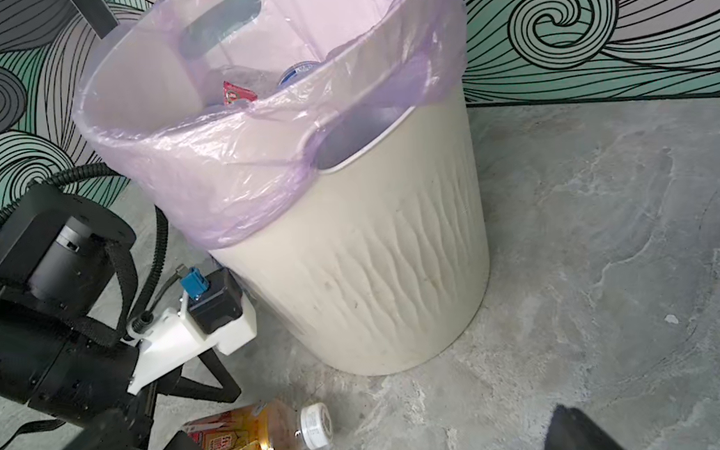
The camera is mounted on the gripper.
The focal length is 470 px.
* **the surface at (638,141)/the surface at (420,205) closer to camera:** The surface at (420,205)
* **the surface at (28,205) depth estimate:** 28.9cm
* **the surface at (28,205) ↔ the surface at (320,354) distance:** 25.3cm
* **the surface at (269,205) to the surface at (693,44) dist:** 50.4cm
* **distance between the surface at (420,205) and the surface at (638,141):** 32.1cm
